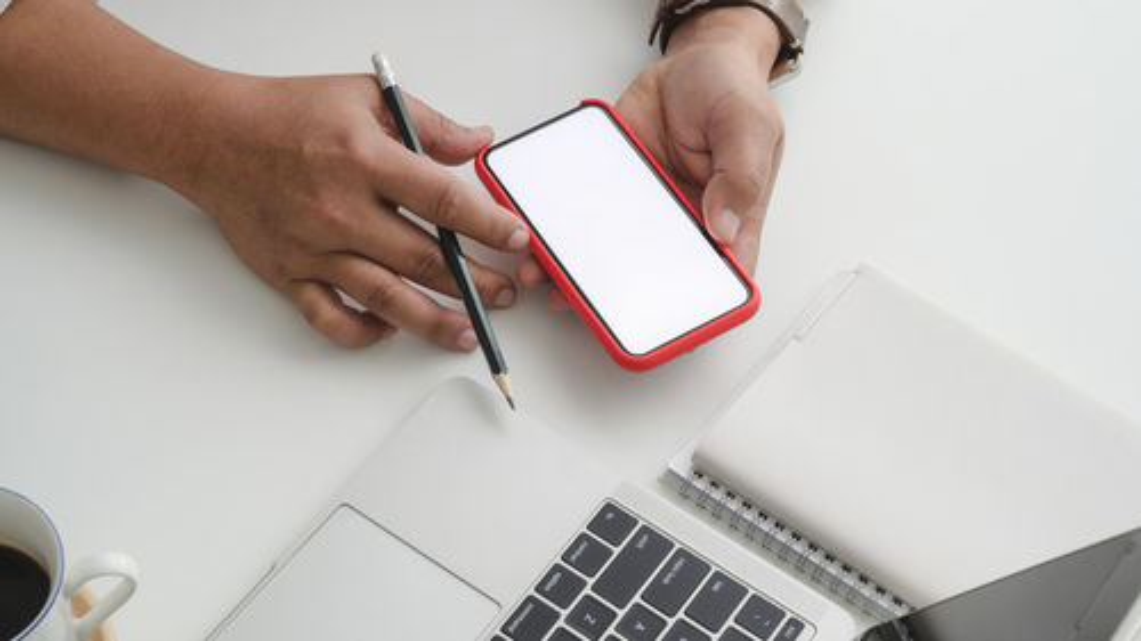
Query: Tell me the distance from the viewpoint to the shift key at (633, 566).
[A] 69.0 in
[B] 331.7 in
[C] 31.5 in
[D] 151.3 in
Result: [C]
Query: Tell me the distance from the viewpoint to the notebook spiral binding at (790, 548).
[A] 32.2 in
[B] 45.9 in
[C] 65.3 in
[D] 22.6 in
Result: [A]
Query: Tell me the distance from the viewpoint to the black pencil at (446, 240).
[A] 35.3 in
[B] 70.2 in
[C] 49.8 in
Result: [A]
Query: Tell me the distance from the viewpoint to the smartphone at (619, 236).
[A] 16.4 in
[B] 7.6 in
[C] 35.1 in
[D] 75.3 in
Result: [C]
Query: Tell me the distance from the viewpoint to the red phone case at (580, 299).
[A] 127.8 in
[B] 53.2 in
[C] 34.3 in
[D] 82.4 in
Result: [C]
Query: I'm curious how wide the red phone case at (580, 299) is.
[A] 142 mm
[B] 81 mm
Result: [B]
